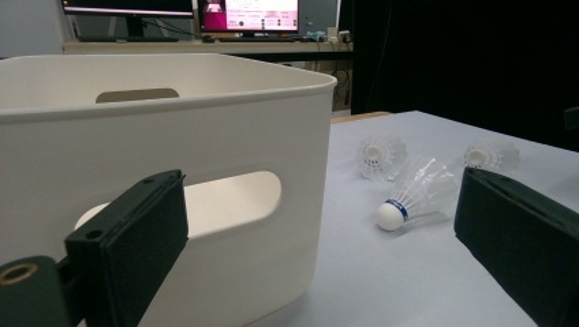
Question: Please report the distance between the lens and the white bin at pixel (205, 136). Measure in cm. Say it as you would aloud.
Answer: twelve centimetres

Question: Depth of the spot at pixel (219, 79) from the viewer (cm)? Say it as you would aloud.
Answer: thirty-four centimetres

Question: Please estimate how far the spot at pixel (62, 40) lies from the white bin at pixel (205, 136). Measure in cm. Say it as you would aloud.
Answer: one hundred forty centimetres

Question: At what distance from the camera does the spot at pixel (456, 301) appear (cm)? Say it as you would aloud.
Answer: twenty-one centimetres

Question: depth of the spot at pixel (103, 299)
Measure in cm. Say it as you would aloud.
Answer: six centimetres

